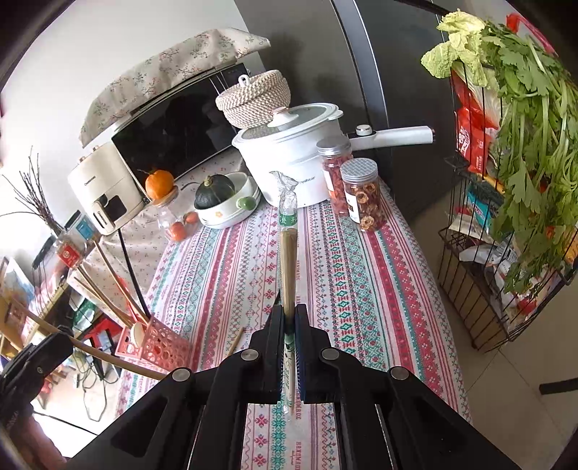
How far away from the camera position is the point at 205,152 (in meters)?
0.586

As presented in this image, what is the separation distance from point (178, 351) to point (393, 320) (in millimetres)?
321

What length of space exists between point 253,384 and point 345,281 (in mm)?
272

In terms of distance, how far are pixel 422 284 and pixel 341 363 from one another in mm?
257

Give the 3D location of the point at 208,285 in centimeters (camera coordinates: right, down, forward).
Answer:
(-16.0, 6.1, 41.1)

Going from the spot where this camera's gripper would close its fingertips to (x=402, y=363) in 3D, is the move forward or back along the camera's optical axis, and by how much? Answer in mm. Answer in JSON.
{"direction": "forward", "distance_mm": 84}

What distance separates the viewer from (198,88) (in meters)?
0.454

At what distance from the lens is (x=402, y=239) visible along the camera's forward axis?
0.333 metres

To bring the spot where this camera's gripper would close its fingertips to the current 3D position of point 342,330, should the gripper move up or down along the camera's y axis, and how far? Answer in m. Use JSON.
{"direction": "down", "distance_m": 0.063}

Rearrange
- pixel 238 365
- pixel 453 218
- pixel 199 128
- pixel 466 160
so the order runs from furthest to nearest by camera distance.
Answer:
pixel 199 128 > pixel 453 218 > pixel 466 160 > pixel 238 365

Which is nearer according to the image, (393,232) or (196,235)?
(393,232)

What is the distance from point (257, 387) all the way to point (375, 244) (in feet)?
1.072

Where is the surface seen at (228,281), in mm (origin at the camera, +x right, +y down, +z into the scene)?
(-116, 50, 402)

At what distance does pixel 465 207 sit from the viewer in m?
0.370

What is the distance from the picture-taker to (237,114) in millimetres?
402

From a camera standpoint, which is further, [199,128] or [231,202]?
[199,128]

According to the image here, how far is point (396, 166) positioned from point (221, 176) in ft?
1.496

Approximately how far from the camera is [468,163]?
24.6 centimetres

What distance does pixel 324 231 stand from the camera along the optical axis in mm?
407

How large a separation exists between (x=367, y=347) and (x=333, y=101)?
63.9 centimetres

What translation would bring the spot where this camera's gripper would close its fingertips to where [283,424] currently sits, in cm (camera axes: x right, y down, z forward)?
(-1.0, 16.7, 8.0)

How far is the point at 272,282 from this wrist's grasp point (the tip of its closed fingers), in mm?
243

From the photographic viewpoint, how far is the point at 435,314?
23.5 cm

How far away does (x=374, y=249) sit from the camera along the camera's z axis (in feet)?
1.127

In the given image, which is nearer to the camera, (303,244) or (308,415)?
(308,415)

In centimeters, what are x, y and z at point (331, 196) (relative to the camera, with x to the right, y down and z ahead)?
(7.6, -10.6, 39.9)

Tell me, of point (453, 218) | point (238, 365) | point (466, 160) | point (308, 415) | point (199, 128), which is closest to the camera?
point (238, 365)
